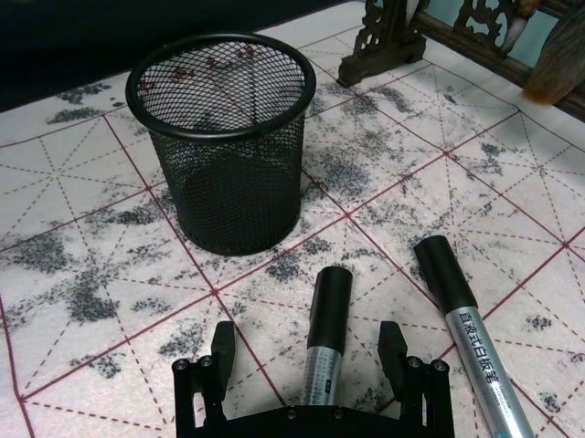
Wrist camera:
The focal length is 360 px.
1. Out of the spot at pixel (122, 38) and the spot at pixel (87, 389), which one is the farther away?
Ranking the spot at pixel (122, 38) and the spot at pixel (87, 389) by depth, the farther comes out as the spot at pixel (122, 38).
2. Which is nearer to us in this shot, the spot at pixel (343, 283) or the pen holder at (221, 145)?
Of the spot at pixel (343, 283) and the pen holder at (221, 145), the shallower in depth is the pen holder at (221, 145).
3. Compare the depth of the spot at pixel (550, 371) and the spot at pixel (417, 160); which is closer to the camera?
In the comparison between the spot at pixel (550, 371) and the spot at pixel (417, 160), the closer to the camera is the spot at pixel (550, 371).
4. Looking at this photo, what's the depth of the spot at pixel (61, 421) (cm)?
Looking through the camera, the spot at pixel (61, 421) is about 16.6 centimetres away.
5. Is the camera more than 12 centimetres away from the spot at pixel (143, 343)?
yes
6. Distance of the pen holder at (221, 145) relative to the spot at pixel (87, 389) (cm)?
The segment joining the spot at pixel (87, 389) and the pen holder at (221, 145) has a length of 13.6 centimetres.
